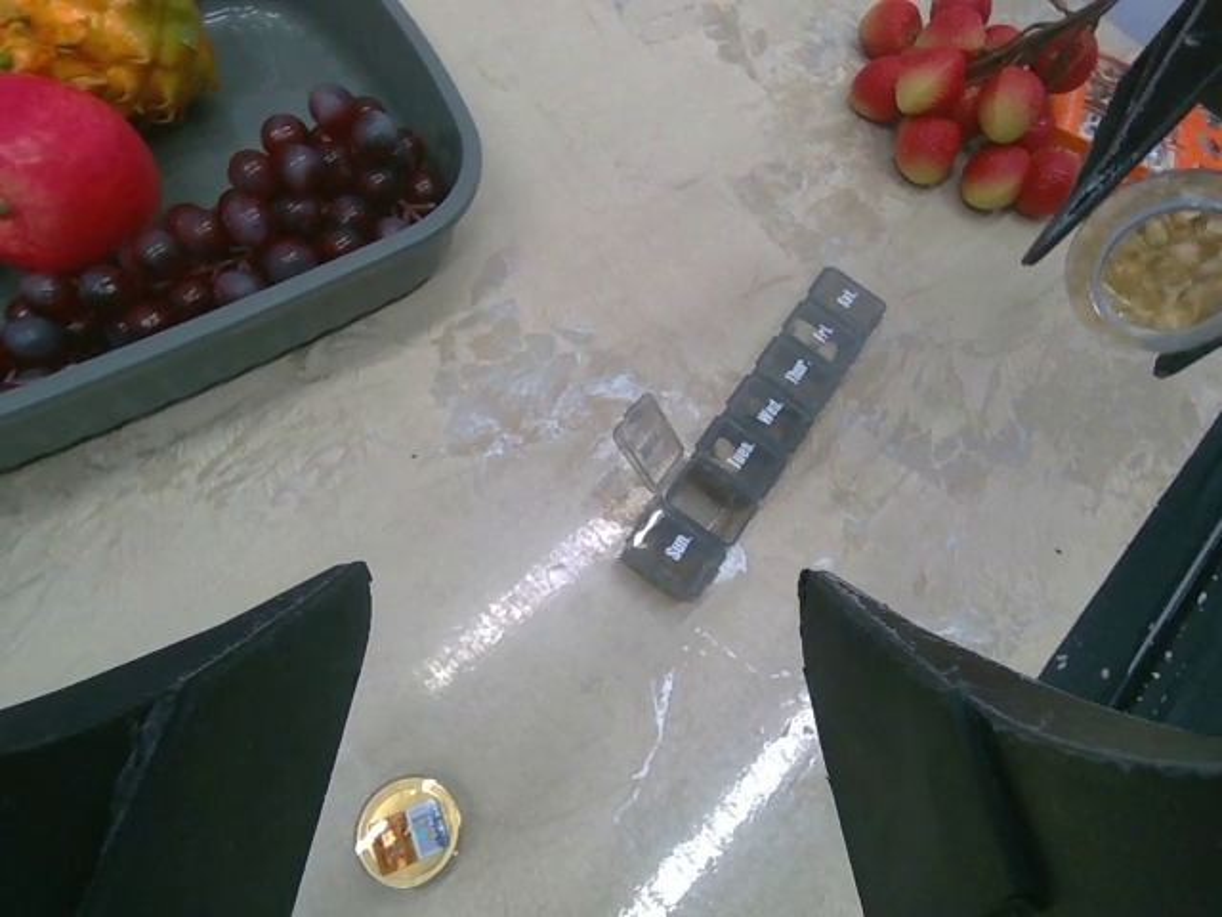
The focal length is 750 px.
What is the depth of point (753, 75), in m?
0.48
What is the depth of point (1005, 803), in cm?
7.2
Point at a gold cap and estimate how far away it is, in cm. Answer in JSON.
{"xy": [407, 831], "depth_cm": 26.7}
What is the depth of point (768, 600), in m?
0.34
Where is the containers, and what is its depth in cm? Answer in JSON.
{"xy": [760, 425], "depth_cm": 35.0}
